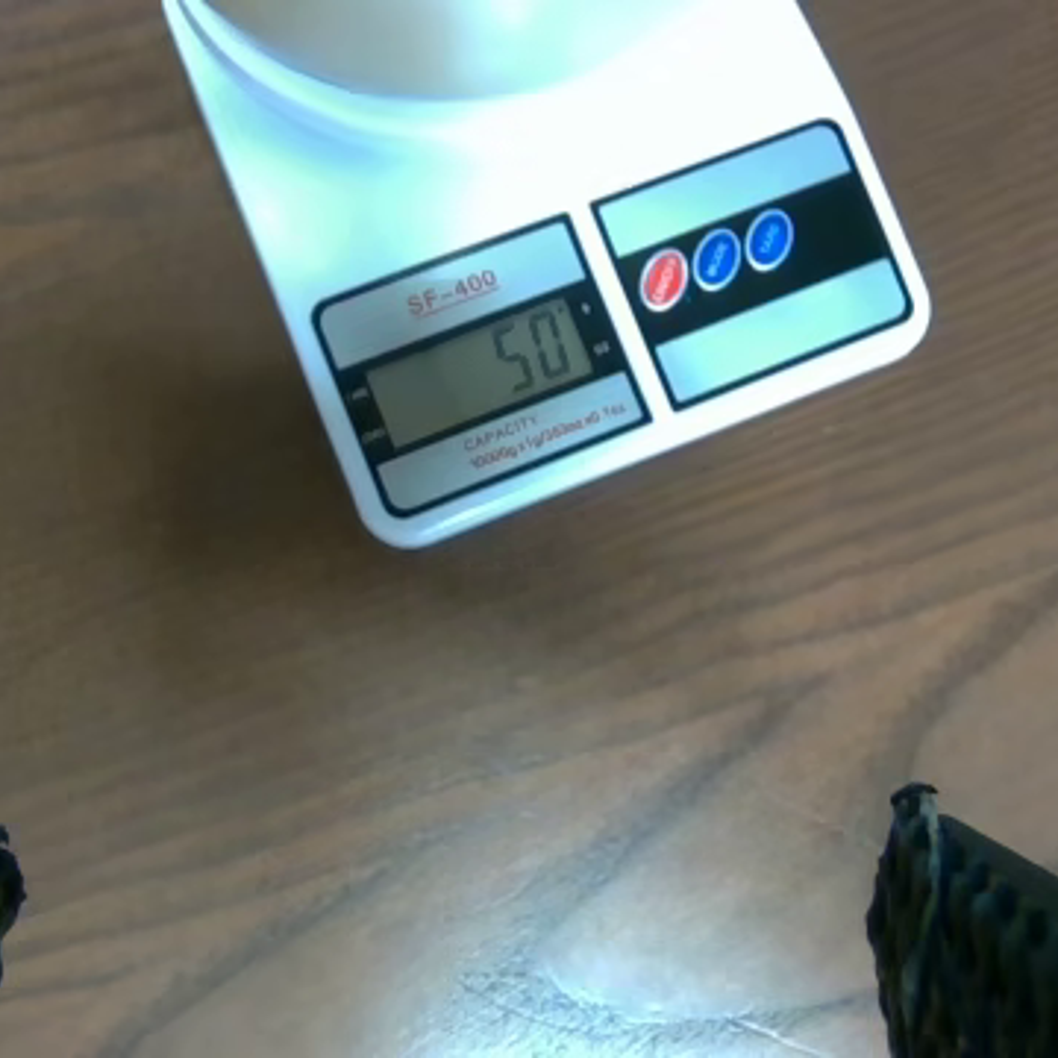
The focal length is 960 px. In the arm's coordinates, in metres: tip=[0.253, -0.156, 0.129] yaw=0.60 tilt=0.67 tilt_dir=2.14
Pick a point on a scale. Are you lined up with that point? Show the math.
Scale: at (592, 263)
Where the gripper would land, going straight down: (426, 791)
Error right in the image ≈ 0.038 m
Error up in the image ≈ 0.125 m
Image right, in the arm's axes = (cos(yaw), sin(yaw)) = (cos(0.60), sin(0.60)) = (0.825, 0.565)
Image up, in the arm's axes = (-sin(yaw), cos(yaw)) = (-0.565, 0.825)
Move = error right · image right + error up · image up = 0.038 · (0.825, 0.565) + 0.125 · (-0.565, 0.825) = (-0.039, 0.125) m
Goal = tip + move = (0.253, -0.156) + (-0.039, 0.125) = (0.214, -0.031) m
Distance to move = √((-0.039)² + 0.125²) = 0.131 m
Lined up (within 0.02 m)? 0.131 ≥ 0.02, so no
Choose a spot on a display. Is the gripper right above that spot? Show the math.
Display: at (518, 357)
Where the gripper would land, going straight down: (426, 791)
Error right in the image ≈ 0.020 m
Error up in the image ≈ 0.102 m
Image right, in the arm's axes = (cos(yaw), sin(yaw)) = (cos(0.60), sin(0.60)) = (0.825, 0.565)
Image up, in the arm's axes = (-sin(yaw), cos(yaw)) = (-0.565, 0.825)
Move = error right · image right + error up · image up = 0.020 · (0.825, 0.565) + 0.102 · (-0.565, 0.825) = (-0.041, 0.095) m
Goal = tip + move = (0.253, -0.156) + (-0.041, 0.095) = (0.212, -0.061) m
Distance to move = √((-0.041)² + 0.095²) = 0.103 m
Lined up (within 0.02 m)? 0.103 ≥ 0.02, so no
